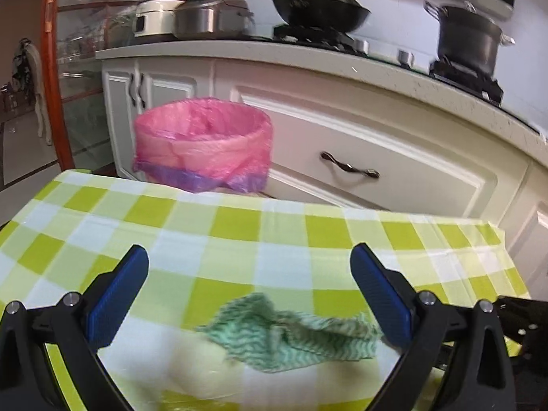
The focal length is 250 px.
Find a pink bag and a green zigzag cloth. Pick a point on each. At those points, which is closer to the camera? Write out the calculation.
Pink bag: pixel (194, 145), depth ≈ 31.5 cm
Green zigzag cloth: pixel (298, 344), depth ≈ 15.1 cm
Depths: 15.1 < 31.5
Answer: green zigzag cloth
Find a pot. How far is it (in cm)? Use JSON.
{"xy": [302, 6], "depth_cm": 51.7}
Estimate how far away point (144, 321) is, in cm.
16.9
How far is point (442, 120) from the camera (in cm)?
31.4
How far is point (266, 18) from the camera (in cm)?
96.8
